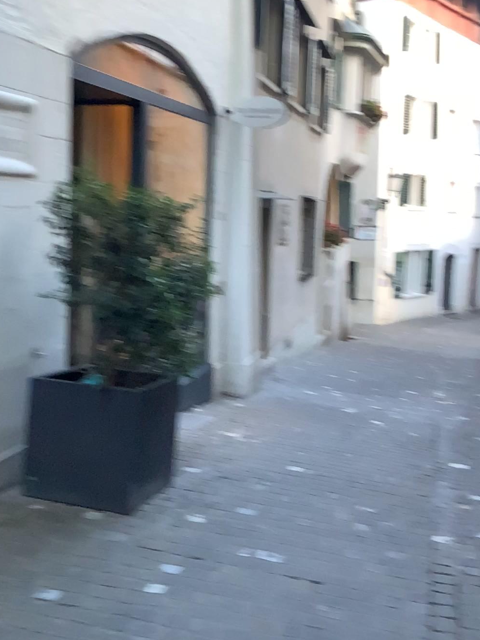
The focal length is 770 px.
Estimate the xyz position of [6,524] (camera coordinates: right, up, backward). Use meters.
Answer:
(-1.05, -0.92, -3.51)

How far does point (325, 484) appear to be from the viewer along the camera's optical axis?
4.62 meters

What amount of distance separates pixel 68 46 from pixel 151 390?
191 cm

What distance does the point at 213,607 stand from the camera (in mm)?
2889

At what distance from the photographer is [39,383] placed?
3921mm

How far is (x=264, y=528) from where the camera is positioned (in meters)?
3.79

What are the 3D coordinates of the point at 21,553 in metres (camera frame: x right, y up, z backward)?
(-0.90, -0.96, -3.21)

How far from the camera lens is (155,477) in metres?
4.02

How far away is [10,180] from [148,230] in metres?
0.73

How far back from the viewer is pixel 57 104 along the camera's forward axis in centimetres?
411

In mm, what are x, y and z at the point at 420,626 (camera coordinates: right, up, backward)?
(657, -1116, -2904)

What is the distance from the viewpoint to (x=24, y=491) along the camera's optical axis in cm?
390

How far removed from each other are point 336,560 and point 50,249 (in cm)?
207

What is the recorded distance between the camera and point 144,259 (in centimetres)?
388

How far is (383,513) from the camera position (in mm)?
4165

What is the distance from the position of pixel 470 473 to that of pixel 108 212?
2.91 m
